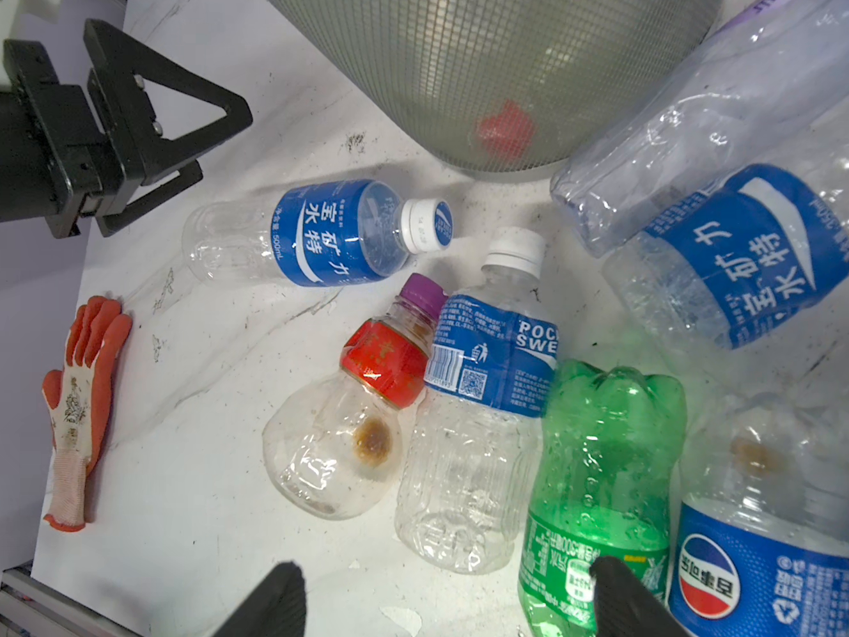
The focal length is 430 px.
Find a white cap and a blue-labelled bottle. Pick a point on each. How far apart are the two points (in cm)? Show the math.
White cap: at (516, 250), depth ≈ 22.4 cm
Blue-labelled bottle: at (767, 561), depth ≈ 14.9 cm
Difference in the image plane ≈ 13.7 cm
Depth difference = 22.4 - 14.9 = 7.5 cm
Distance = sqrt(difference in the image plane^2 + depth difference^2) = sqrt(13.7^2 + 7.5^2) = 15.6 cm
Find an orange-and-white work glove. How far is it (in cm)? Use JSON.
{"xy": [81, 389], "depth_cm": 44.2}
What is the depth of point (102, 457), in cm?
44.4
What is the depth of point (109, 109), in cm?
20.0
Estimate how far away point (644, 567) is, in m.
0.173
